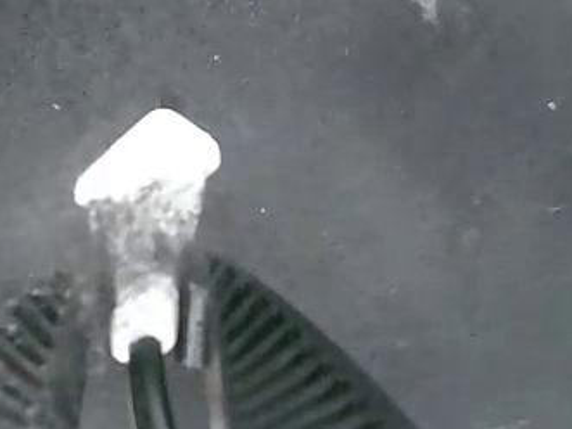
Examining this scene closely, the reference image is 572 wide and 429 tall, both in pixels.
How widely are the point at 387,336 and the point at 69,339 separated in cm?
16.0

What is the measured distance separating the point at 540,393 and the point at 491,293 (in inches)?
1.75

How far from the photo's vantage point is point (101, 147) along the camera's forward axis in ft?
0.703

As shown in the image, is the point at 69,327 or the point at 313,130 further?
the point at 313,130

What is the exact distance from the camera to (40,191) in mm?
218

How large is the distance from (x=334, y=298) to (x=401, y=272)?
2.2cm

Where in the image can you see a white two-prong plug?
(146, 199)

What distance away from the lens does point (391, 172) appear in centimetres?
22.8

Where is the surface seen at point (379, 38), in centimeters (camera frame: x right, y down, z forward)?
(2.4, -4.6, 20.9)

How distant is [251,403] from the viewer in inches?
3.90

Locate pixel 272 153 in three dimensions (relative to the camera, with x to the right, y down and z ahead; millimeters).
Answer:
(-4, -17, 222)

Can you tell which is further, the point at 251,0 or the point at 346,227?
the point at 346,227

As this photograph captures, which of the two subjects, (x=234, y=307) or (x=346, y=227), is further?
(x=346, y=227)

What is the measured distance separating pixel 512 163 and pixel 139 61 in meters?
0.108

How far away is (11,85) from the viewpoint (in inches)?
7.99

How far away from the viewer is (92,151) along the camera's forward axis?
21.4 centimetres

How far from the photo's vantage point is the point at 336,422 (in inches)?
3.81

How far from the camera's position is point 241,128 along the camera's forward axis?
8.54 inches
